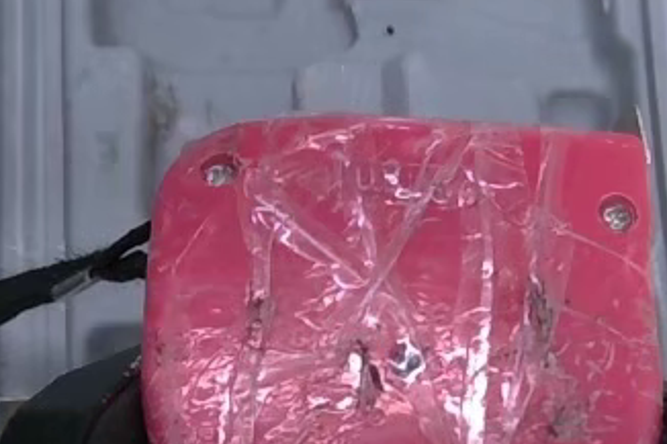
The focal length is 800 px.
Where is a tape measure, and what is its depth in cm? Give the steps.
Pixel: (395, 391)
Edge pixels: (144, 358), (659, 390)
Span in pixels = √((659 - 144)² + (390 - 358)²) = 516 px
Actual span ≈ 5.5 cm
Distance from the camera = focal length × actual span / span in pixels = 800 × 5.5 / 516 = 8.5 cm
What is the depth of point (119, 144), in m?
0.148
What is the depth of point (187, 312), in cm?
8.5
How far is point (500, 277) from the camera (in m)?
0.087
